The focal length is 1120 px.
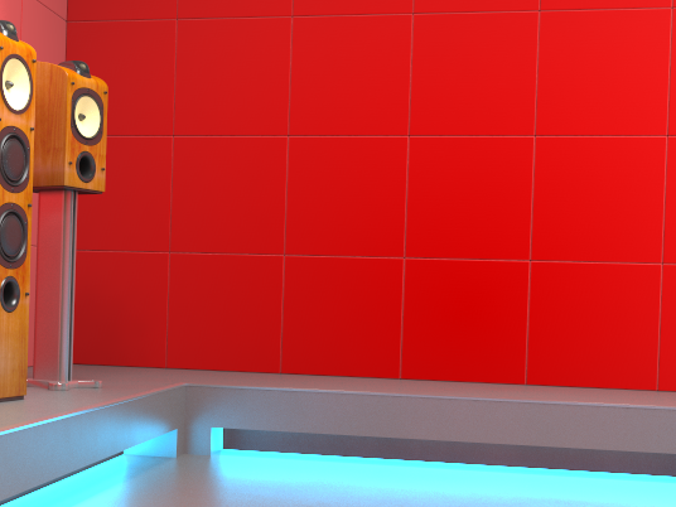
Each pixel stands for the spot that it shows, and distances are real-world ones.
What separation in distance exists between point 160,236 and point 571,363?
178cm

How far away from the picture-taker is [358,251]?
4679 millimetres

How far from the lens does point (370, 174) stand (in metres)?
4.69

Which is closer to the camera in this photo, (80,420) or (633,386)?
(80,420)

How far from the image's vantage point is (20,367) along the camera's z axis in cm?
306

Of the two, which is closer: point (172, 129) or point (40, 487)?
point (40, 487)

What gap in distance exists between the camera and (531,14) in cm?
465

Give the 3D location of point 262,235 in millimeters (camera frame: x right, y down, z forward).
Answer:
(-318, -77, 4727)

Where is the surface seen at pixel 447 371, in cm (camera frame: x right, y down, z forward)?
(44, 48, 461)

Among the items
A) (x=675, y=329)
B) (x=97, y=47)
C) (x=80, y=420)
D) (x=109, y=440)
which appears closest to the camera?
(x=80, y=420)

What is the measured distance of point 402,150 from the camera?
15.3ft

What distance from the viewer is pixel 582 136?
460cm

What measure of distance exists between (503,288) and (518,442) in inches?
37.7

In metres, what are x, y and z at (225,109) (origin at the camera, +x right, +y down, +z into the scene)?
(-0.48, -0.61, 4.77)

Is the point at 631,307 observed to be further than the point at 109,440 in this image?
Yes

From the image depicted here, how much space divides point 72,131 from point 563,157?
6.74ft

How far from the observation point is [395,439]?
13.2 ft

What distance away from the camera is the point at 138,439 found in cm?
334

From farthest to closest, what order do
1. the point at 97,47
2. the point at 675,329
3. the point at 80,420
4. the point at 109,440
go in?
the point at 97,47
the point at 675,329
the point at 109,440
the point at 80,420

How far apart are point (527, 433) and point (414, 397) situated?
0.39 meters

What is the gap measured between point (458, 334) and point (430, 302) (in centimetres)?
17

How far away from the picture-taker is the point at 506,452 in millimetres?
3982

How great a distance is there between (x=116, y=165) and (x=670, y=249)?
2.30 metres
